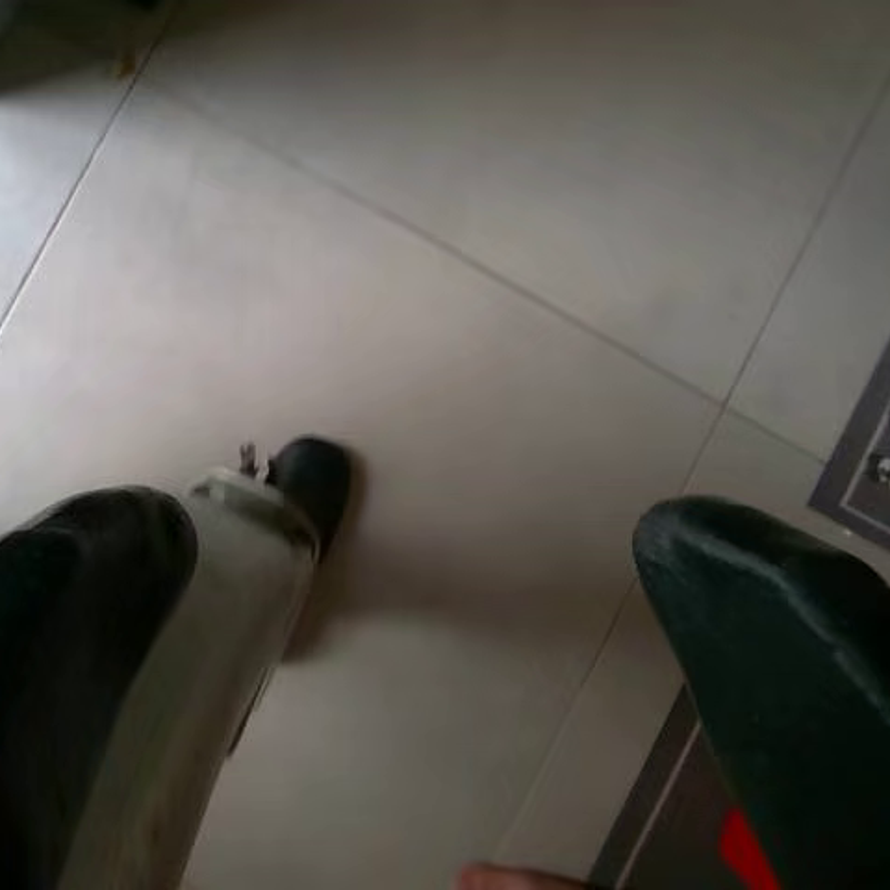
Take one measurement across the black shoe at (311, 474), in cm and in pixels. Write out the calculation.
True size: about 7.3 cm
Opposite edges: (290, 443), (341, 516)
Size in the image = sqrt((341 - 290)^2 + (516 - 443)^2) = 89 px
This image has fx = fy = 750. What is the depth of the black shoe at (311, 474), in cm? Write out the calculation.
Depth = focal length * true size / size in the image = 750 * 7.3 / 89 = 61.5 cm
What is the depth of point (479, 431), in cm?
63.4
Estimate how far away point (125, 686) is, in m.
0.09
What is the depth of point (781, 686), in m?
0.07
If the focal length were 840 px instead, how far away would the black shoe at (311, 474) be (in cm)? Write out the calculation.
Depth = focal length * true size / size in the image = 840 * 7.3 / 89 = 68.9 cm
